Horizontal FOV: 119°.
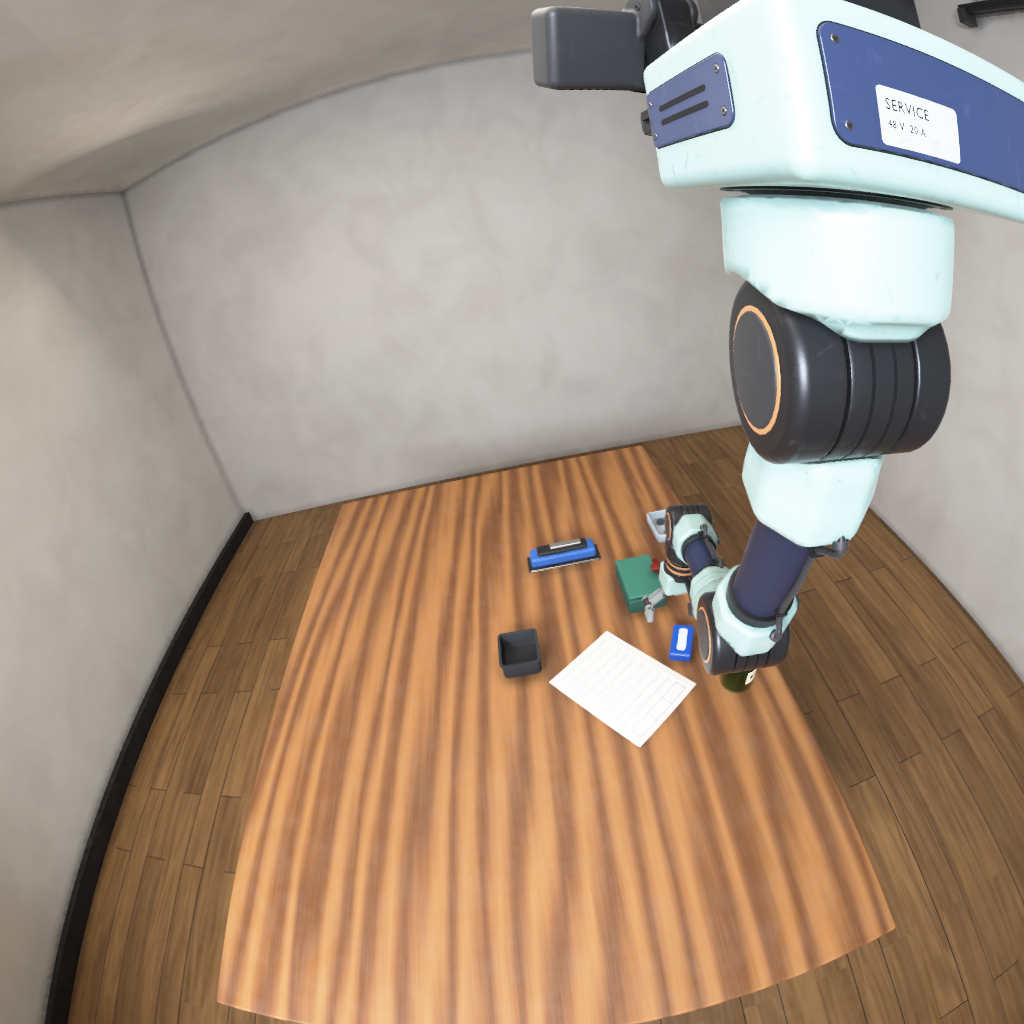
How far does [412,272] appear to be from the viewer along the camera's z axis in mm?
2564

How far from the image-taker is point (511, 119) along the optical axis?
2.11 meters

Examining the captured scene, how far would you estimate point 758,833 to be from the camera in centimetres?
61.1

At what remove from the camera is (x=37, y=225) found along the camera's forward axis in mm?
1334

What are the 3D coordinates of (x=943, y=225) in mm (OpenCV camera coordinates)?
(201, -134, 138)

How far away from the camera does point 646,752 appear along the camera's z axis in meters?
0.79

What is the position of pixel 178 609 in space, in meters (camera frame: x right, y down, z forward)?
(-1.959, 0.573, 2.399)

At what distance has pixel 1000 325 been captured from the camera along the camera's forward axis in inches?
43.02

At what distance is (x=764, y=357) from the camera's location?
23.1 centimetres

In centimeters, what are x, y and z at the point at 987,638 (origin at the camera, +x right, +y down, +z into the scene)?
(206.4, 54.9, 137.7)

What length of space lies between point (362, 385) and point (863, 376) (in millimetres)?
3024

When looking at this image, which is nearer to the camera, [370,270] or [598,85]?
[598,85]

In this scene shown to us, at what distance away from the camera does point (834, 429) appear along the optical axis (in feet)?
0.70

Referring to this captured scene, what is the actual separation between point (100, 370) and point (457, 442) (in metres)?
2.27

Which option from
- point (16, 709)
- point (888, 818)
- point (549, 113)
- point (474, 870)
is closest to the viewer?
point (474, 870)

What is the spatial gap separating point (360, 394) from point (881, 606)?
121.31 inches

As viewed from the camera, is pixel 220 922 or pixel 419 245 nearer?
pixel 220 922

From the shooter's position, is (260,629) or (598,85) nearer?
(598,85)

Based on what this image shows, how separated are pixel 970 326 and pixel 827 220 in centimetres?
210.2

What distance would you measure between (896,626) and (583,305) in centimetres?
238.8

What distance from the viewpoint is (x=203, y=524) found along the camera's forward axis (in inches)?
110.98

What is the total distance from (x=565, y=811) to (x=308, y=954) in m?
0.52

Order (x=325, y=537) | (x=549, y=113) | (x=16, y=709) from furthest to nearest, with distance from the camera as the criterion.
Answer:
(x=325, y=537) > (x=549, y=113) > (x=16, y=709)
